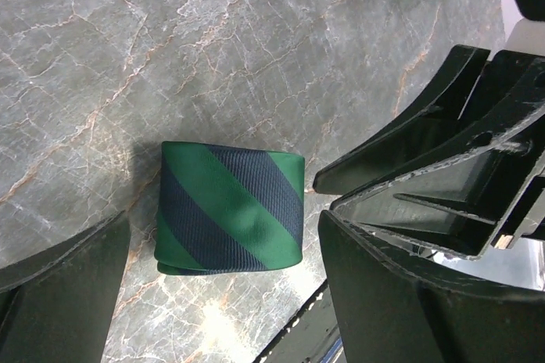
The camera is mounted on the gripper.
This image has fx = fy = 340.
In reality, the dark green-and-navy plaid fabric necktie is 7.8 cm wide.
